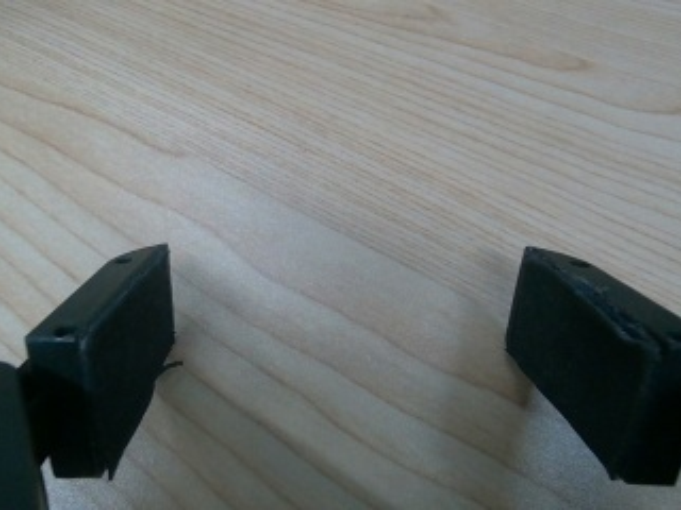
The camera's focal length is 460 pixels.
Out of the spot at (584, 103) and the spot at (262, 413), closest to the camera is the spot at (262, 413).
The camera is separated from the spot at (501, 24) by 162 mm.
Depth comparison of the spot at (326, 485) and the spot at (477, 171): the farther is the spot at (477, 171).
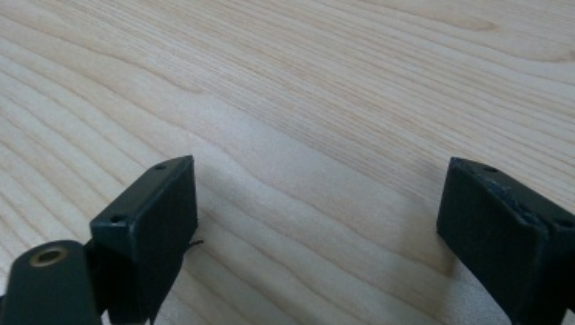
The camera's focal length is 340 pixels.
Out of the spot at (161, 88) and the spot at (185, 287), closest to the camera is the spot at (185, 287).
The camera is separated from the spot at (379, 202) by 108 mm.
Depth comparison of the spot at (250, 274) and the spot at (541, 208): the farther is the spot at (250, 274).
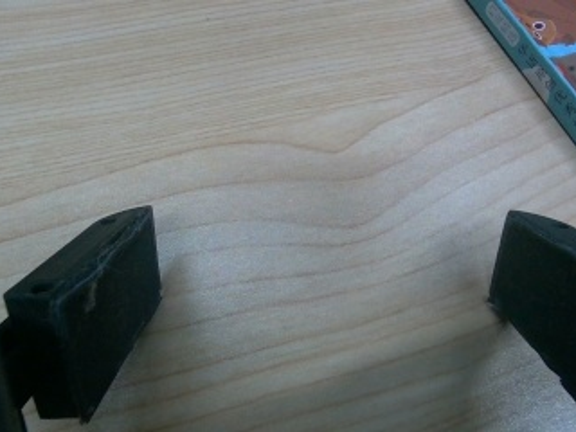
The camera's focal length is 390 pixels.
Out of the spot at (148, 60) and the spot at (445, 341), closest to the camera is the spot at (445, 341).
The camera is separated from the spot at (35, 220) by 106 mm.
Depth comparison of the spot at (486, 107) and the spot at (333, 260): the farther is the spot at (486, 107).
